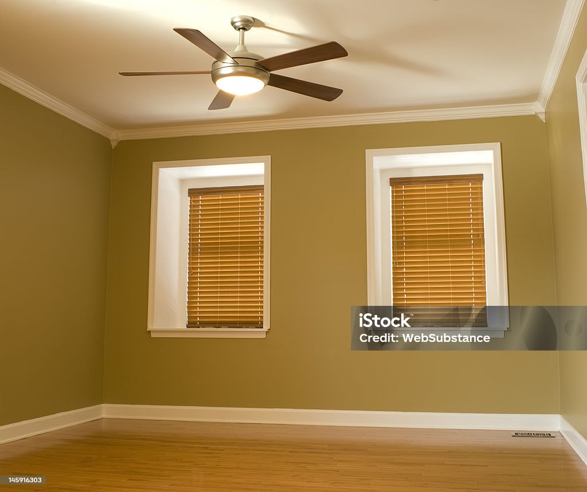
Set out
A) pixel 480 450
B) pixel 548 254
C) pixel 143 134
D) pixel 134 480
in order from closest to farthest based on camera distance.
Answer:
pixel 134 480 < pixel 480 450 < pixel 548 254 < pixel 143 134

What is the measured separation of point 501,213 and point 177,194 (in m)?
3.08

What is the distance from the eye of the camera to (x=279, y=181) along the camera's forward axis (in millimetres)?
5160

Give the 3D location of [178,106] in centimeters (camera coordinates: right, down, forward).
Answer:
(-98, -119, 483)

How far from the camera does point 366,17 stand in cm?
341

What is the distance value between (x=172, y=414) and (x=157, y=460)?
1.38 meters

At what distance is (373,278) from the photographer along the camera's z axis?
4.86 meters

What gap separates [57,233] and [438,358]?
10.9ft

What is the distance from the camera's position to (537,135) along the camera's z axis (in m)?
4.72

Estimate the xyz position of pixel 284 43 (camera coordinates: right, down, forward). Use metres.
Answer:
(-0.06, -1.34, 3.73)

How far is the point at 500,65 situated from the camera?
404 cm

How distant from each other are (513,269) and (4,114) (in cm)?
412

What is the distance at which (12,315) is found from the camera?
4199mm

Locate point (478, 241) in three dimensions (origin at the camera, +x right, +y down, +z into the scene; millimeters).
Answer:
(1665, -41, 5086)

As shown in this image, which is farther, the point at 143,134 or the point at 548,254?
the point at 143,134

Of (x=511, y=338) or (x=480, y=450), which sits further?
(x=511, y=338)

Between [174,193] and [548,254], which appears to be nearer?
[548,254]

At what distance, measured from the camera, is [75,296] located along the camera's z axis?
4.91 m

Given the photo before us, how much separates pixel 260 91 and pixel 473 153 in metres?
1.90

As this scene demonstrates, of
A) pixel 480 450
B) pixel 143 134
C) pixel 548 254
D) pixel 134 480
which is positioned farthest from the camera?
pixel 143 134

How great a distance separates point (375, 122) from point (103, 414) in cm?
362

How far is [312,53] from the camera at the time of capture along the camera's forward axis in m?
3.04

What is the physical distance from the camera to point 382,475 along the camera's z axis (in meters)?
3.32
